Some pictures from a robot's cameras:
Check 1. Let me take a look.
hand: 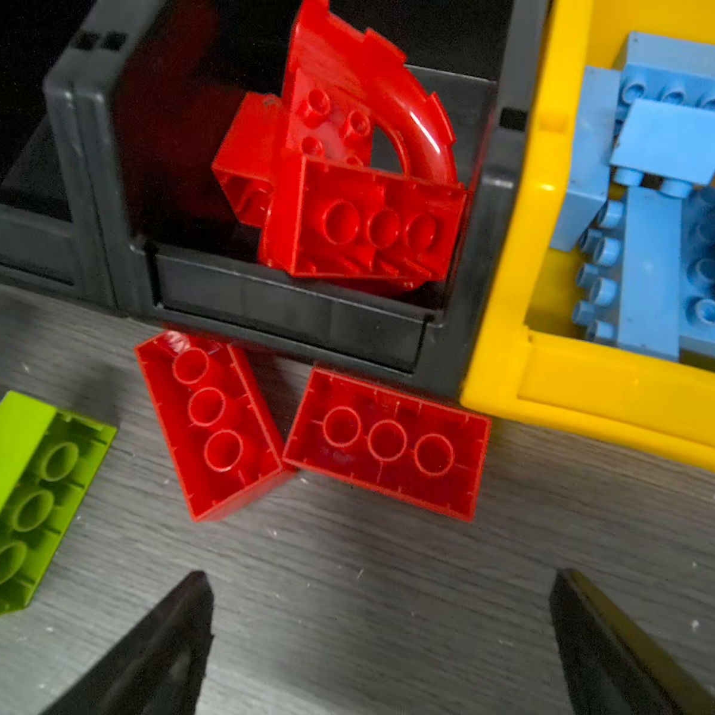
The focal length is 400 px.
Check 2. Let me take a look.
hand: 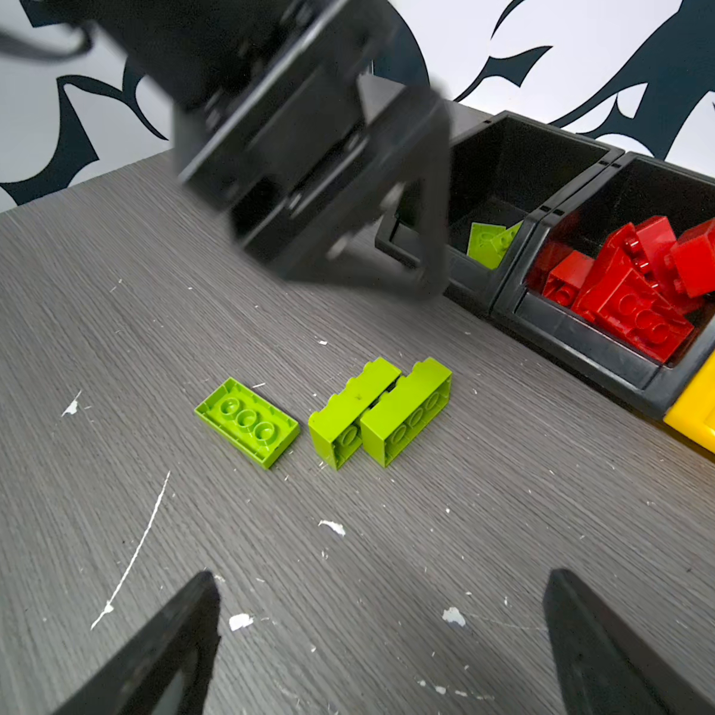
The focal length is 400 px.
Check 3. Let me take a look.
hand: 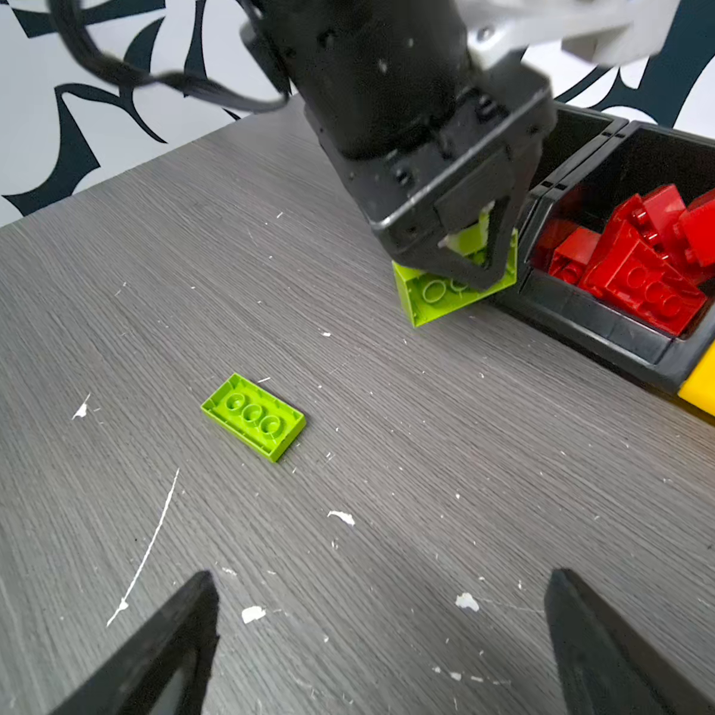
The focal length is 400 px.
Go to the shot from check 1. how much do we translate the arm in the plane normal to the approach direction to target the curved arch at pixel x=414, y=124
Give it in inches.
0.5 inches right, then 3.7 inches up
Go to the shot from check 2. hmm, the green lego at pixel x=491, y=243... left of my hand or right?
right
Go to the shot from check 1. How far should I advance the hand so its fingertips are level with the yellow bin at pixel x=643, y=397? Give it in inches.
1.5 inches
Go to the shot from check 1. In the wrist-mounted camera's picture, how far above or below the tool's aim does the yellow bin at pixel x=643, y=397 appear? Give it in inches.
1.0 inches up
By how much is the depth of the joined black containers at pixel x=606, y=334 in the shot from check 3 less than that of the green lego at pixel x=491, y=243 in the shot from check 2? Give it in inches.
2.8 inches
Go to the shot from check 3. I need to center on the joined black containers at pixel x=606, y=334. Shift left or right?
right
